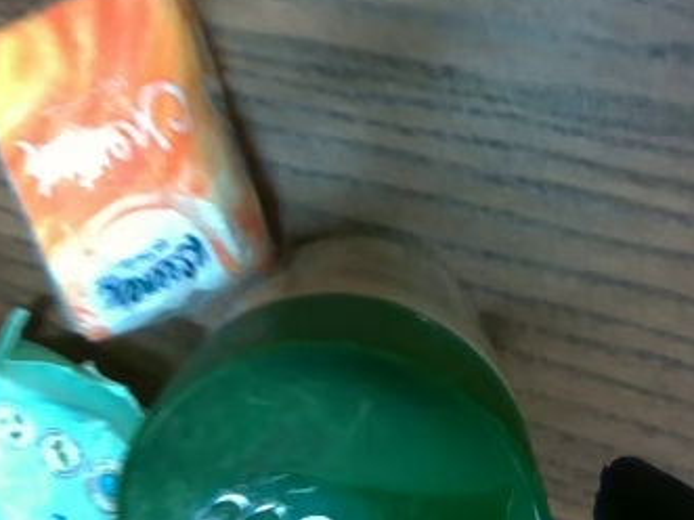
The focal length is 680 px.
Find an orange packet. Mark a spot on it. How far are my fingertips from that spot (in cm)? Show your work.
Where the fingertips would meet: at (271, 492), depth ≈ 9.5 cm
Orange packet: at (91, 76), depth ≈ 14.9 cm
Ahead = object depth - fingertip depth = 14.9 - 9.5 = 5.4 cm
Right of the fingertips ≈ -4.0 cm
Down from the fingertips ≈ -7.1 cm
Total distance = sqrt(ahead^2 + right^2 + down^2) = sqrt(5.4^2 + (-4.0)^2 + (-7.1)^2) = 9.8 cm
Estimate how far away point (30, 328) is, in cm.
19.6
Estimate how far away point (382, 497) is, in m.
0.090
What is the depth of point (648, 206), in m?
0.162
